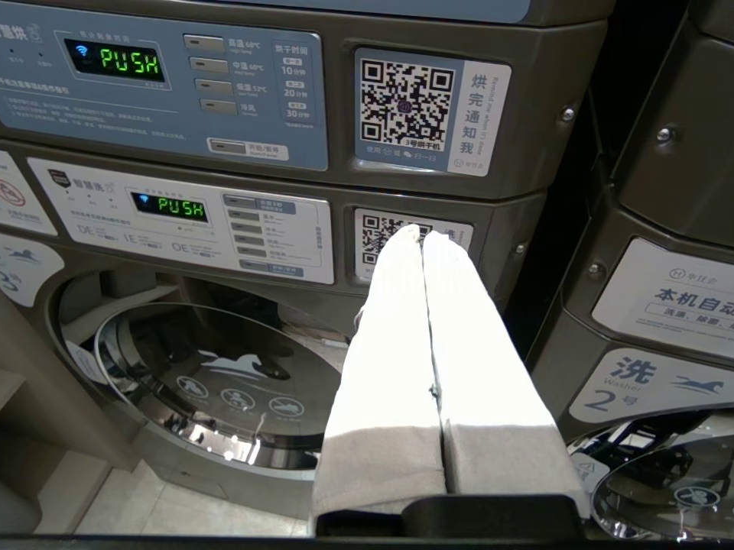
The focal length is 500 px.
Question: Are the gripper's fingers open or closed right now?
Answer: Closed, fingers together

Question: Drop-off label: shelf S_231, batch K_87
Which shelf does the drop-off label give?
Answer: S_231

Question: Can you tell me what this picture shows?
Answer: A gripper with two pale fingers is held in front of stacked laundry machines with control panels, QR codes and round glass doors.

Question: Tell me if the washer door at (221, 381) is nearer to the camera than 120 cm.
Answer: Yep.

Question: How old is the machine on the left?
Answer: I can't tell the machine's age from this photo.

